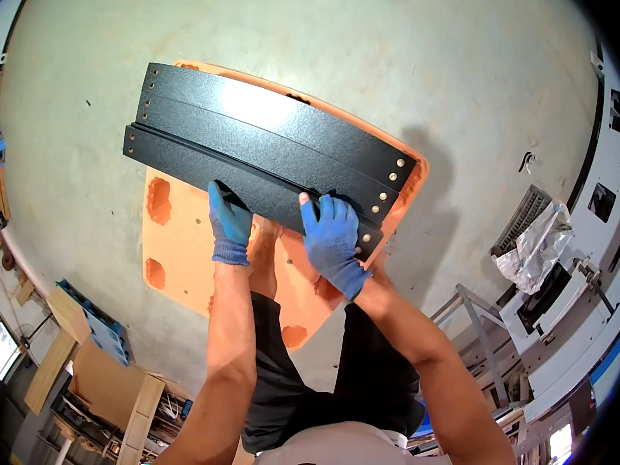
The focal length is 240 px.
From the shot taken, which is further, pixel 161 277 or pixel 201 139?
pixel 161 277

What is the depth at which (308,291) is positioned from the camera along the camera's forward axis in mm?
1021

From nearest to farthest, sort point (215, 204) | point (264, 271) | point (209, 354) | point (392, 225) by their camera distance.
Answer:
point (209, 354), point (215, 204), point (264, 271), point (392, 225)

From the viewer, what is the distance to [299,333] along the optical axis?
3.872 ft

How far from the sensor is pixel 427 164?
738 mm

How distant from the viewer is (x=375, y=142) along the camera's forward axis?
0.42 meters

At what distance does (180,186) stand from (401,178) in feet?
2.62

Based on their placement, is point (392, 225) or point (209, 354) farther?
point (392, 225)

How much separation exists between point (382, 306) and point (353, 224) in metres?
0.15

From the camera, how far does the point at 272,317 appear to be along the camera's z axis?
0.51 m

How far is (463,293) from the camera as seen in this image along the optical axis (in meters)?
1.07

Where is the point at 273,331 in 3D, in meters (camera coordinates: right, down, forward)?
(-0.078, 0.222, 0.496)

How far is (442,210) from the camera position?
967 mm

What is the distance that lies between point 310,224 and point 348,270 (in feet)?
0.35

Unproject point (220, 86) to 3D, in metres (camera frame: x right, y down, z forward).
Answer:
(-0.165, -0.280, 0.371)

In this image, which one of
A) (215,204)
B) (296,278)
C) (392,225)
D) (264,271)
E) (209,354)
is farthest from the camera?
(296,278)

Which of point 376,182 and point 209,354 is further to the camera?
point 376,182

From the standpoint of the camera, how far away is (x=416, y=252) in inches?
42.35

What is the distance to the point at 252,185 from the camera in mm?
429

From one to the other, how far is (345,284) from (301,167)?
233 mm

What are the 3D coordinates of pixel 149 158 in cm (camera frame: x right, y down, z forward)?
(-34.1, -16.1, 40.9)

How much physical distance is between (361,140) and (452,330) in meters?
1.73

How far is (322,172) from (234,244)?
0.702 ft
